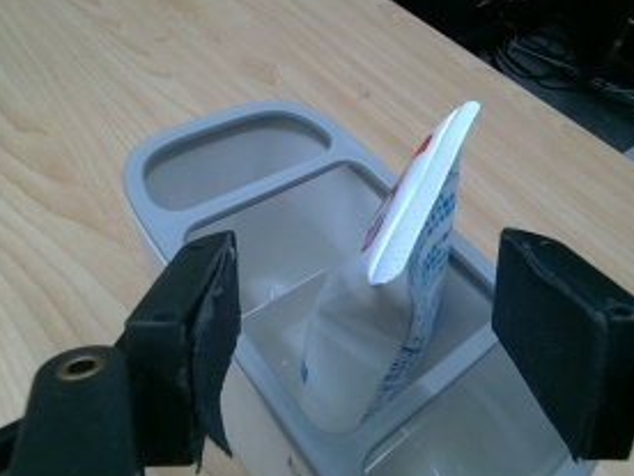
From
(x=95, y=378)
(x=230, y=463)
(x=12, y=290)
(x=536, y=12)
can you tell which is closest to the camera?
(x=95, y=378)

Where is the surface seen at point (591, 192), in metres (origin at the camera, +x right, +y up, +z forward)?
(0.197, 0.033, 0.352)

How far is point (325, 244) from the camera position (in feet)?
0.652

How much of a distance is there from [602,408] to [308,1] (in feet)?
1.549

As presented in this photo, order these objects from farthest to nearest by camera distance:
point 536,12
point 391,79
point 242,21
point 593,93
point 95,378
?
1. point 536,12
2. point 593,93
3. point 242,21
4. point 391,79
5. point 95,378

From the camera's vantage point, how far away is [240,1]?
45.3cm

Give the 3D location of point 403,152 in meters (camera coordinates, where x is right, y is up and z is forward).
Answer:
(0.061, 0.060, 0.351)

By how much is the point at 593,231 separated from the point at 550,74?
1667 mm

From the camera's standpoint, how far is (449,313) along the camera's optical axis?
0.154m

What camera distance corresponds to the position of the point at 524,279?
0.088 m

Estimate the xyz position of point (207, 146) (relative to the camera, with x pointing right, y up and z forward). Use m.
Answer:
(-0.040, 0.034, 0.185)

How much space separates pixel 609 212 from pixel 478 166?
9.5 centimetres

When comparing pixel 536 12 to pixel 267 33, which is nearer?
pixel 267 33

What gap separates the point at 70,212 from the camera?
0.930 feet

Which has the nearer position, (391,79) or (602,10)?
(391,79)

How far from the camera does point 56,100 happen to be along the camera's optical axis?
341 mm

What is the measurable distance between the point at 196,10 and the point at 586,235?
1.186 ft

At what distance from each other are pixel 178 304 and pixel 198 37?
0.386m

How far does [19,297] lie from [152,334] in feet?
0.723

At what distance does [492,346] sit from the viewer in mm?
137

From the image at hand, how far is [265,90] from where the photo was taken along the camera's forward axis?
14.79 inches

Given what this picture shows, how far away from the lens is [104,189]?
11.68 inches

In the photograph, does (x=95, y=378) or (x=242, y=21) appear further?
(x=242, y=21)
